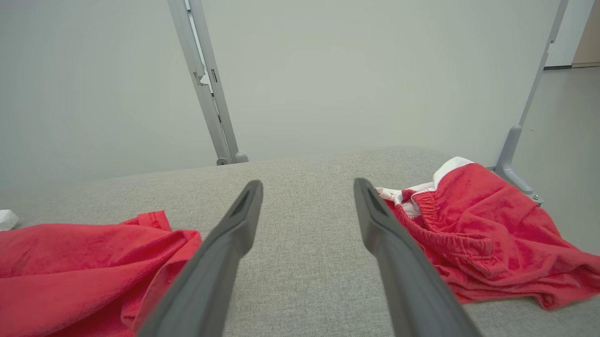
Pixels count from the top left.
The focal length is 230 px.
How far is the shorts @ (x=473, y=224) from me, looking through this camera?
0.202 m
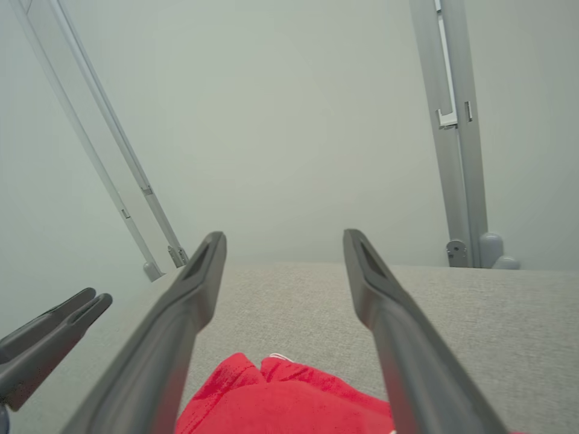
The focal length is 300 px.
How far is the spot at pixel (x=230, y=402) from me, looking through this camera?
0.200 m
